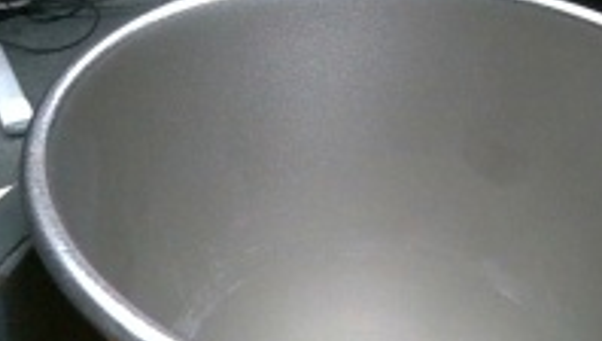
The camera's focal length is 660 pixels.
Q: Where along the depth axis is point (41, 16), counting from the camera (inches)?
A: 74.5 inches.
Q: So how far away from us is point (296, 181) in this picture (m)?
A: 0.108 metres.
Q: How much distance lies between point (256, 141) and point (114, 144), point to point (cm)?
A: 2.5 centimetres.
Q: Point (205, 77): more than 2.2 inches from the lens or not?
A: Yes.
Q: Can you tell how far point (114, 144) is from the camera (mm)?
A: 80 millimetres.
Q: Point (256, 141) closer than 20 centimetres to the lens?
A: Yes.
